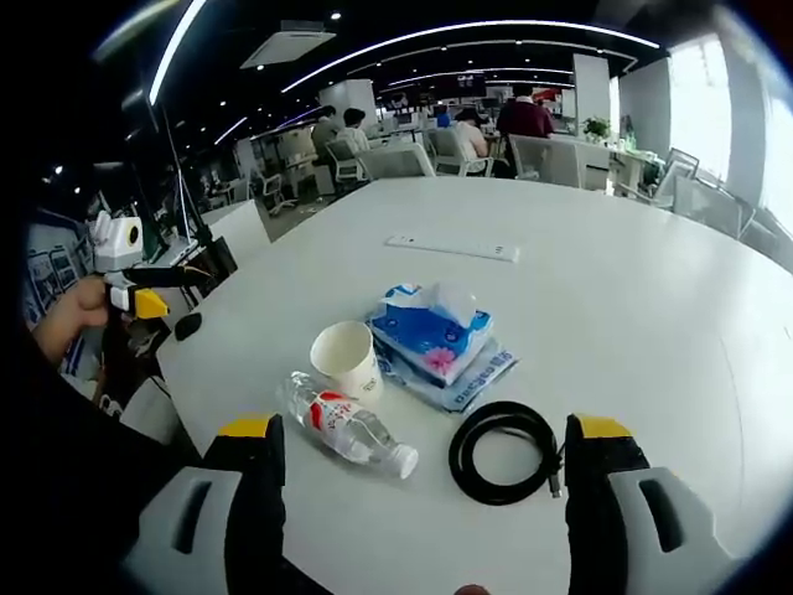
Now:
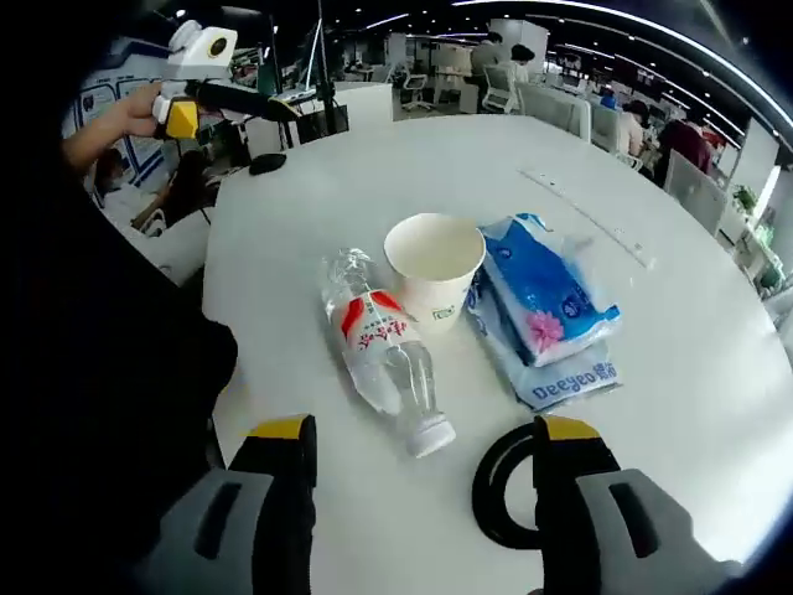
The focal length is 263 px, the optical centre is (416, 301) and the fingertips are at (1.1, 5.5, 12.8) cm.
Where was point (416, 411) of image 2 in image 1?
[384, 450]
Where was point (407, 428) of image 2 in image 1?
[384, 463]
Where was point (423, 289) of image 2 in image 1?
[348, 378]
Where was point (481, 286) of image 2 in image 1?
[389, 354]
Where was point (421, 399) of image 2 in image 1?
[384, 442]
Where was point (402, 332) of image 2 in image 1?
[350, 409]
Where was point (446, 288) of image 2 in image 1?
[361, 369]
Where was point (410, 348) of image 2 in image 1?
[360, 416]
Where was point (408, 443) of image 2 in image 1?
[390, 472]
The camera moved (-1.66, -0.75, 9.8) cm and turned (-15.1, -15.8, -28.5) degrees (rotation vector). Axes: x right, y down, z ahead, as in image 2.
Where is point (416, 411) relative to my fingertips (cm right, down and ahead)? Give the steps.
In image 1: (384, 450)
Lens distortion: too large to triangulate
Depth by eye ≈ 18.3 cm
Right of the camera ≈ 0.0 cm
Down from the camera ≈ 8.1 cm
Offset = (right, down, depth) - fingertips = (0.0, 8.1, 18.3) - (1.1, 5.5, 12.8) = (-1.1, 2.6, 5.5) cm
Between the fingers? no
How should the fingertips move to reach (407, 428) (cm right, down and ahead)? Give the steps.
In image 1: (384, 463)
Lens distortion: too large to triangulate
Depth by eye ≈ 18.2 cm
Right of the camera ≈ -0.7 cm
Down from the camera ≈ 9.6 cm
Offset = (right, down, depth) - fingertips = (-0.7, 9.6, 18.2) - (1.1, 5.5, 12.8) = (-1.8, 4.1, 5.4) cm
Between the fingers? no
